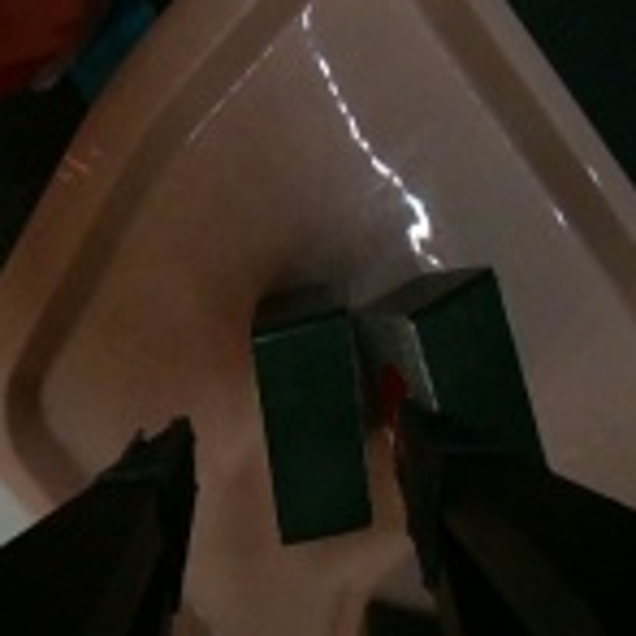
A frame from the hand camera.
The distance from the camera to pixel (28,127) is 6.5 in.
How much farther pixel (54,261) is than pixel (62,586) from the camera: 3.1 in.
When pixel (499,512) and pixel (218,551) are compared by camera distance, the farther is pixel (218,551).
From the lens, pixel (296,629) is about 7.2 in away.
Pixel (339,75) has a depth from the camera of 6.7 in.
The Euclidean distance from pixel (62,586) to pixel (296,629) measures 4.4 in.
